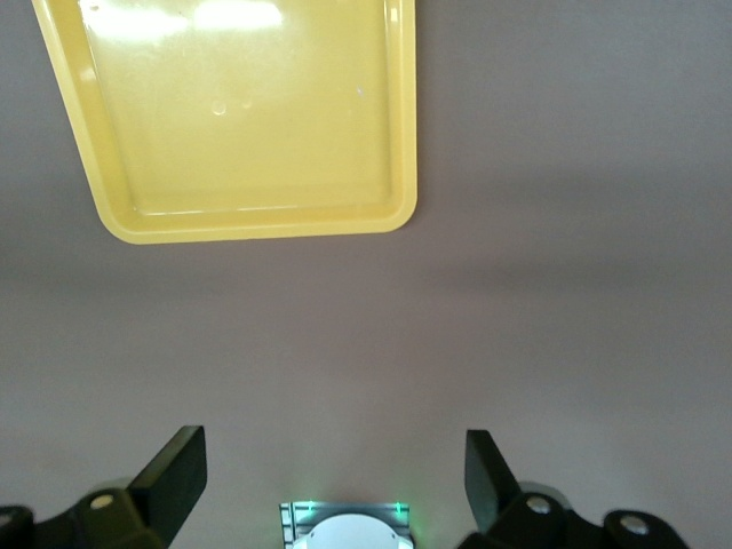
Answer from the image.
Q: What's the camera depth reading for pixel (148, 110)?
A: 17.5 in
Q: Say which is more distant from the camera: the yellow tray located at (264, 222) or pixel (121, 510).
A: the yellow tray located at (264, 222)
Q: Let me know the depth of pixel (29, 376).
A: 22.9 in
